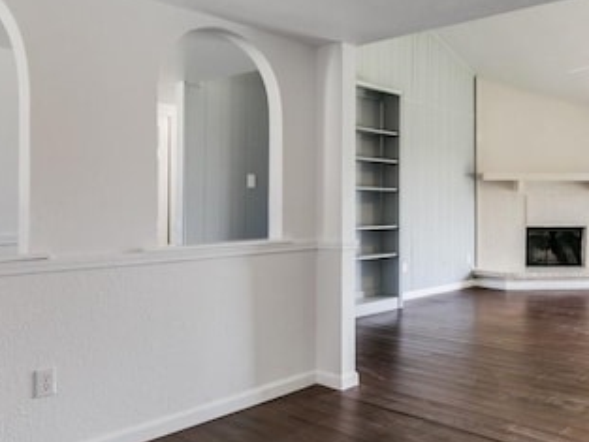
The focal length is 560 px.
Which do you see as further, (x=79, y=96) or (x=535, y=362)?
(x=535, y=362)

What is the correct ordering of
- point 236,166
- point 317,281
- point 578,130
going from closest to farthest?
point 317,281 < point 236,166 < point 578,130

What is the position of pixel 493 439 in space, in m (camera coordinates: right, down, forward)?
(1.03, 1.12, 2.81)

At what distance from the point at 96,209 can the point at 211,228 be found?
3462 millimetres

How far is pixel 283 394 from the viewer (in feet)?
12.2

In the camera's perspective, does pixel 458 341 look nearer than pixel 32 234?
No

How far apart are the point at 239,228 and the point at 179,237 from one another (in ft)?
2.28

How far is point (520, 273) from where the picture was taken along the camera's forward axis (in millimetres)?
7478

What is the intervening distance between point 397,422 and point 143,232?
170cm

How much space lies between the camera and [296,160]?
12.4 ft

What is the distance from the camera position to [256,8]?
3.10 m

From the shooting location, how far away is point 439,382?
376 cm

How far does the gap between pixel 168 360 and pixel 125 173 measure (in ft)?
3.32

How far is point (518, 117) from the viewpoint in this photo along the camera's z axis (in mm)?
7791

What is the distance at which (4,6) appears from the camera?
2.67m

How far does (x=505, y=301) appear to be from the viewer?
658 centimetres

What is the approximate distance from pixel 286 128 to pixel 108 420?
1.90m

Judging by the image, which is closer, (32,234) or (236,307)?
(32,234)

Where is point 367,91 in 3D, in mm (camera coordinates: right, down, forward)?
(861, -1494, 6376)

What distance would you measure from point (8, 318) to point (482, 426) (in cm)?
234

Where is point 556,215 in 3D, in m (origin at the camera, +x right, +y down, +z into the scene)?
(3.89, -0.08, 7.82)

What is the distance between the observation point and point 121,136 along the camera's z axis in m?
3.01

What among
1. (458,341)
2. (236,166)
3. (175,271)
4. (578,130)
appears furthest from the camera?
(578,130)
